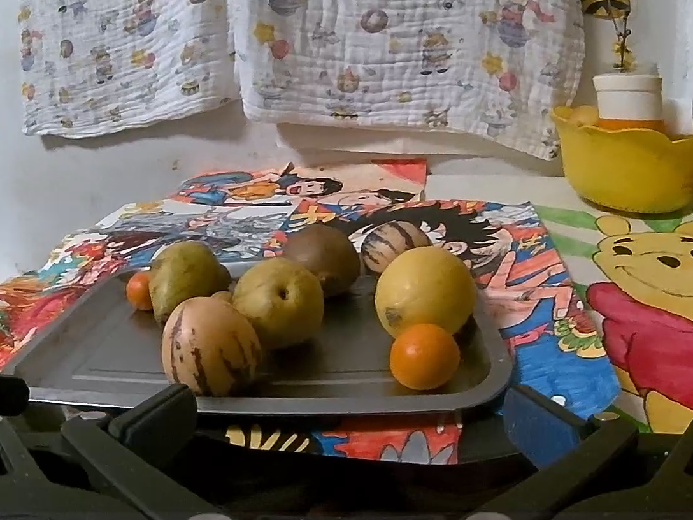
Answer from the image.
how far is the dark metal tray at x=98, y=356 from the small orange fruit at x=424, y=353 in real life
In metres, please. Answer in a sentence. The real-world distance between the small orange fruit at x=424, y=353 and the dark metal tray at x=98, y=356 is approximately 0.211 metres.
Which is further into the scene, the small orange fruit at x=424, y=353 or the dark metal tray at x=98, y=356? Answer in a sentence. Of the small orange fruit at x=424, y=353 and the dark metal tray at x=98, y=356, the one farther from the camera is the dark metal tray.
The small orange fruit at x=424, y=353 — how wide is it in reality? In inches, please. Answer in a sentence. Width-wise, the small orange fruit at x=424, y=353 comes in at 1.4 inches.
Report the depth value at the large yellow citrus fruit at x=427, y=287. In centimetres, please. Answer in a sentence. From where the picture was taken, the large yellow citrus fruit at x=427, y=287 is about 25.8 centimetres away.
